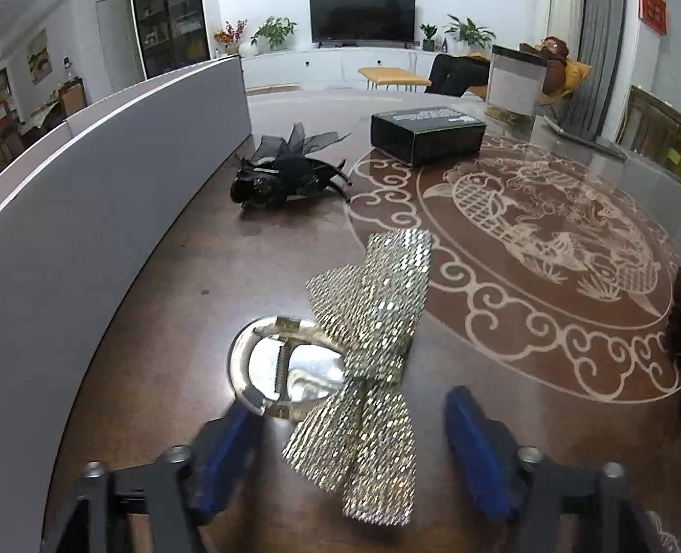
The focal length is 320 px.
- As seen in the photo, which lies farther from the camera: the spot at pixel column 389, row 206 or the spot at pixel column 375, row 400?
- the spot at pixel column 389, row 206
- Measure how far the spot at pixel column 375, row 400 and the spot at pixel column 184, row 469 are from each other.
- 5.8 cm
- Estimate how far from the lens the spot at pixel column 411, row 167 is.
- 26.1 cm
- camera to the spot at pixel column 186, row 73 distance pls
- 26.7 cm
